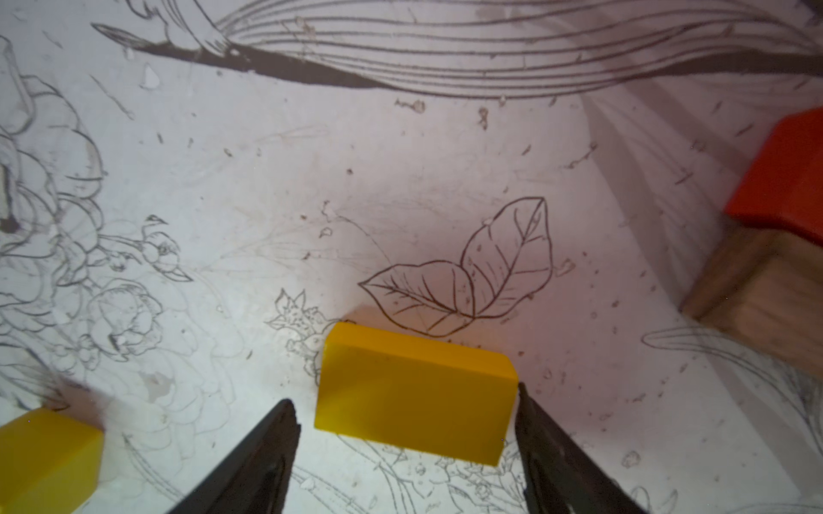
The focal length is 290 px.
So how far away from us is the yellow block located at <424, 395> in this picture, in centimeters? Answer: 8.9
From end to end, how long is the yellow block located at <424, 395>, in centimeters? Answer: 6.0
